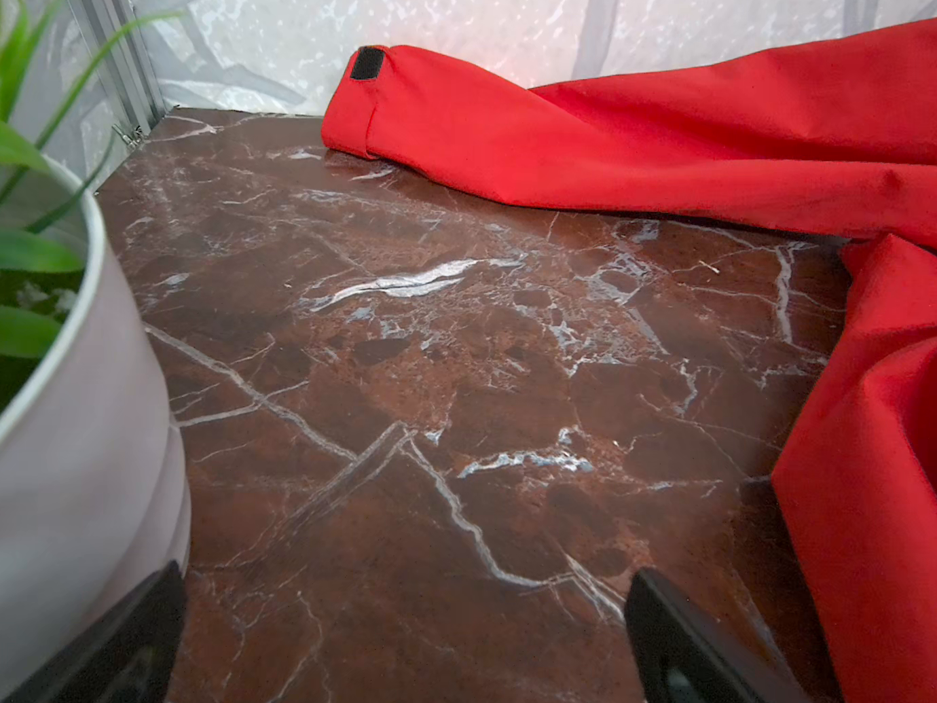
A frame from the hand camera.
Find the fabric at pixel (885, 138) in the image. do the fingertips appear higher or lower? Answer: lower
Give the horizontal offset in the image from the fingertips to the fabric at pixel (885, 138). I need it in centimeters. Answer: right 27.7
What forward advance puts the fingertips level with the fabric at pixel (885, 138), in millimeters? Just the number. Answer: 215
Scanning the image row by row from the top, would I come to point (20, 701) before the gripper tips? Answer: no
